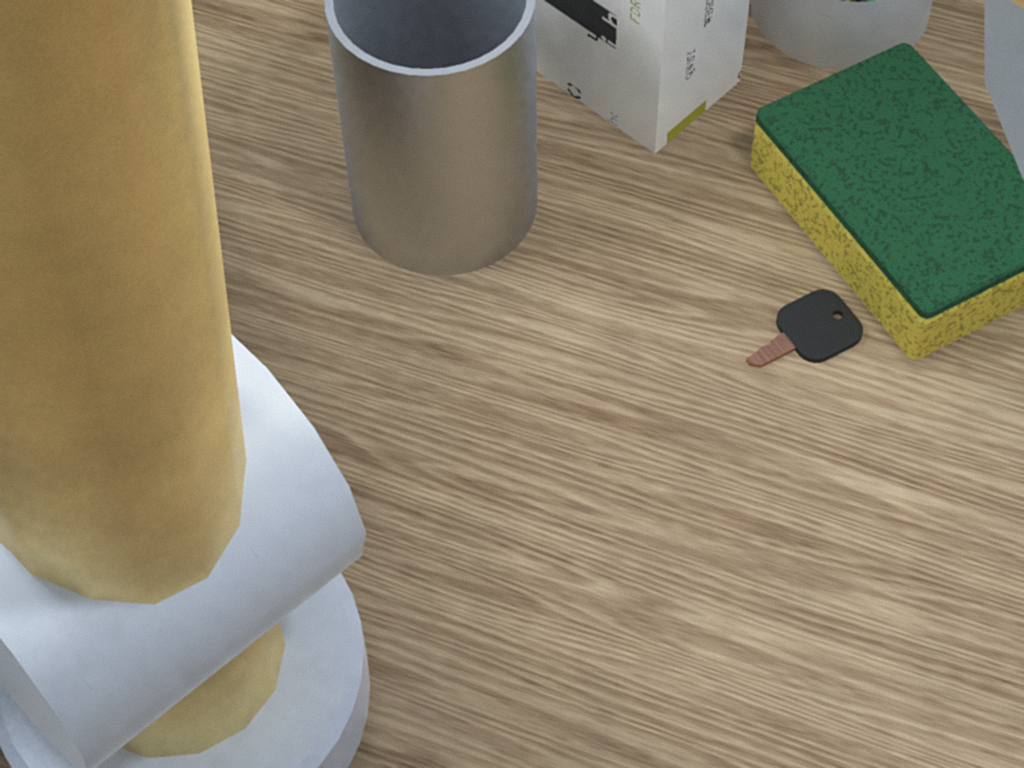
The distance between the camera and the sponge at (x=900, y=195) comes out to 726 millimetres.
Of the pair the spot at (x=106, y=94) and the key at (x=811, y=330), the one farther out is the key at (x=811, y=330).
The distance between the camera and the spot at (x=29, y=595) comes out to 503 millimetres.
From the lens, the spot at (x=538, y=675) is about 658 millimetres away.
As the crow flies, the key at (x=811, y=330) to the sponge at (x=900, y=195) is 60 millimetres.
